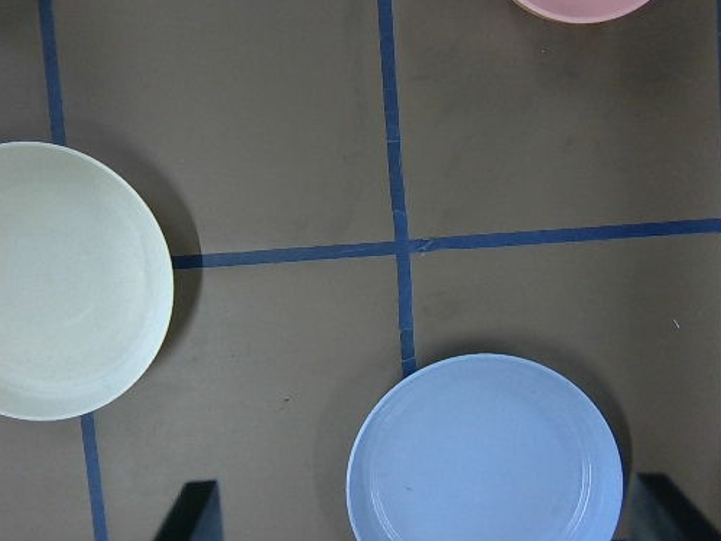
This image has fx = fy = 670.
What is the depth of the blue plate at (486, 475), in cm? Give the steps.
Physical size: about 20.2 cm
Edge pixels: (347, 475), (622, 475)
Size in pixels = 622 - 347 = 275 px
Distance from the camera = focal length * physical size / size in pixels = 670 * 20.2 / 275 = 49.2 cm
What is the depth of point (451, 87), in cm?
48.4
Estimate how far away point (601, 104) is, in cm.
48.2
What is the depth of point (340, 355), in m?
0.505
